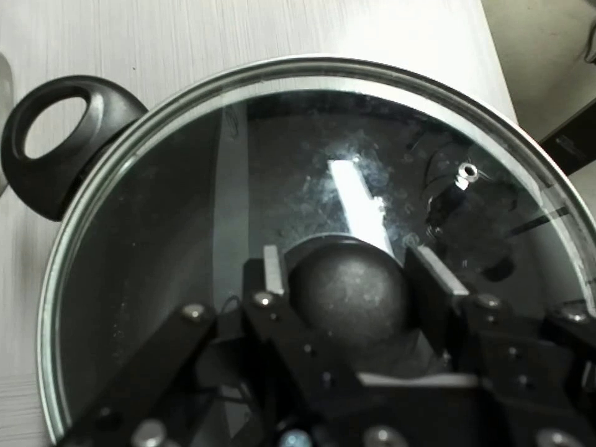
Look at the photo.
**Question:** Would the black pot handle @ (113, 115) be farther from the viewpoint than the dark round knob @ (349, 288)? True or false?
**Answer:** true

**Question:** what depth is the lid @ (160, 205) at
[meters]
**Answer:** 0.220 meters

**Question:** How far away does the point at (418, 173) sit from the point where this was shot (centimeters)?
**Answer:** 23.1 centimeters

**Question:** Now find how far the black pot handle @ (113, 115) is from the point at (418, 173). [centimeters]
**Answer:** 16.5 centimeters

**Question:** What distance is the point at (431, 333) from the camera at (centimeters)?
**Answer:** 14.9 centimeters

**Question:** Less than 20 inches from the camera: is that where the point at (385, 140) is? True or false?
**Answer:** true

